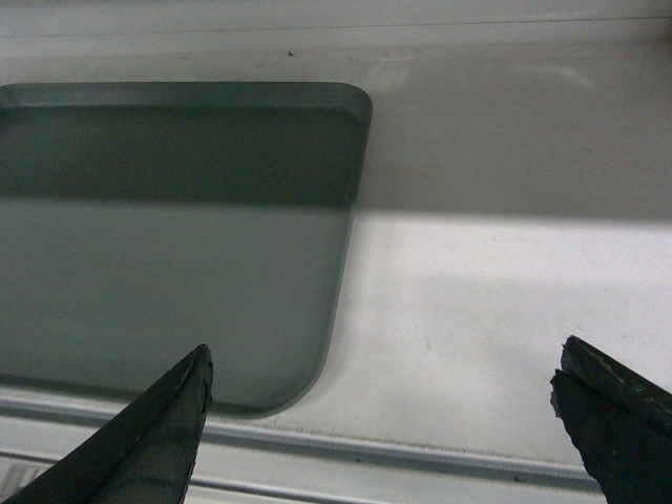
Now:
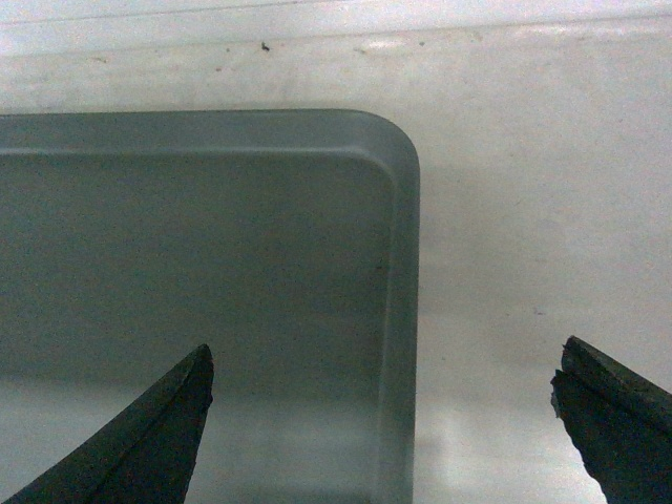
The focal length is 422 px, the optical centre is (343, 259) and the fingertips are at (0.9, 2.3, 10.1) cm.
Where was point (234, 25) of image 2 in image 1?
[271, 40]
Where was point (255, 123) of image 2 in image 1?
[283, 89]
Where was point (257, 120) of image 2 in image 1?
[285, 87]
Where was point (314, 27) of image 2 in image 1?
[322, 43]
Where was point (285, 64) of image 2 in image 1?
[302, 64]
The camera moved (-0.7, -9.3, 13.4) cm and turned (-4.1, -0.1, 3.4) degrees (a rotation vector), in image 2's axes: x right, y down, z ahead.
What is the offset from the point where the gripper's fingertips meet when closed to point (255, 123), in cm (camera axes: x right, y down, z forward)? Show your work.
Match in image 1: (283, 89)
Lens distortion: small
Without the rotation = (283, 89) rotated by (4.1, 0.1, -3.4) degrees = (271, 57)
Disparity in y = 57 - 123 = -66 px
Pixels from centre = 57 - 259 = -202 px
Depth = (focal length * move down - pixels from centre * move ahead) / disparity = (422 * (-9.3) - (-202) * 13.4) / (-66) = (-3924.6 - (-2706.8)) / (-66) = -1217.8 / (-66) = 18.5 cm
Right of the camera = (x - centre x) * depth / focal length = (255 - 343) * 18.5 / 422 = -3.9 cm
Down from the camera = (y - centre y) * depth / focal length = (123 - 259) * 18.5 / 422 = -6.0 cm
From the fingertips = (right, down, depth) - fingertips = (-3.9, -6.0, 18.5) - (0.9, 2.3, 10.1) = (-4.8, -8.3, 8.4) cm
Between the fingers? no
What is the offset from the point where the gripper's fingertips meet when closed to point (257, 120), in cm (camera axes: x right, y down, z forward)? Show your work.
Match in image 1: (285, 87)
Lens distortion: small
Without the rotation = (285, 87) rotated by (4.1, 0.1, -3.4) degrees = (273, 55)
Disparity in y = 55 - 120 = -65 px
Pixels from centre = 55 - 259 = -204 px
Depth = (focal length * move down - pixels from centre * move ahead) / disparity = (422 * (-9.3) - (-204) * 13.4) / (-65) = (-3924.6 - (-2733.6)) / (-65) = -1191 / (-65) = 18.3 cm
Right of the camera = (x - centre x) * depth / focal length = (257 - 343) * 18.3 / 422 = -3.7 cm
Down from the camera = (y - centre y) * depth / focal length = (120 - 259) * 18.3 / 422 = -6.0 cm
From the fingertips = (right, down, depth) - fingertips = (-3.7, -6.0, 18.3) - (0.9, 2.3, 10.1) = (-4.6, -8.3, 8.2) cm
Between the fingers? no
